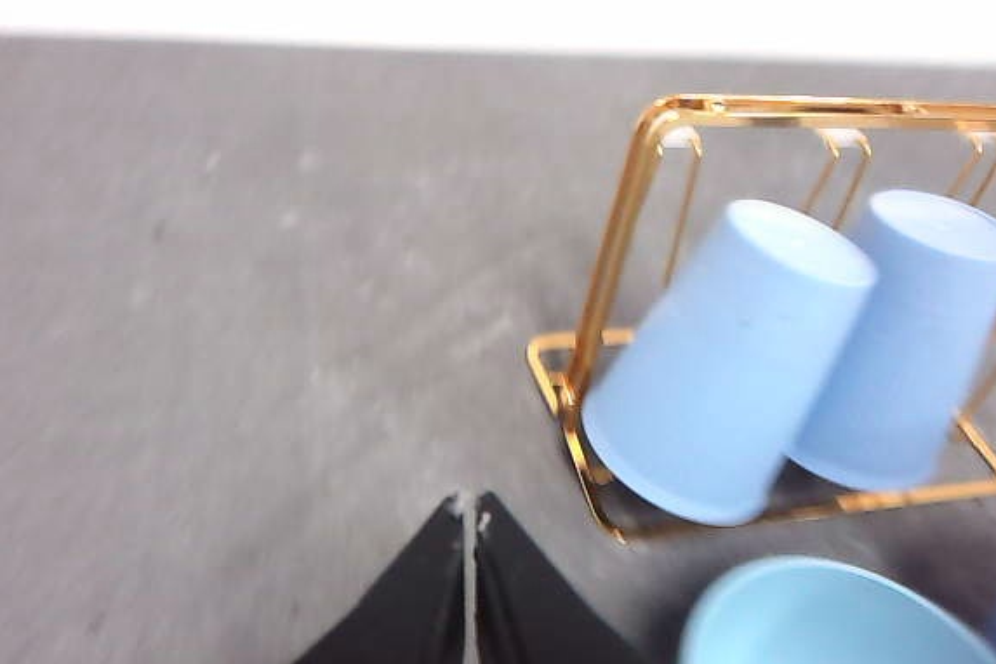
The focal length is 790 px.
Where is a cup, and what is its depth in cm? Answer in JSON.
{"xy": [694, 416], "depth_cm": 29.6}
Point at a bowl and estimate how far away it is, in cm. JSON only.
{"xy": [802, 647], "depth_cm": 30.0}
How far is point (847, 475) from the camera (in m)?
0.337
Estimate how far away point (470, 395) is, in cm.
41.5
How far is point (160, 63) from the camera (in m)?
0.649
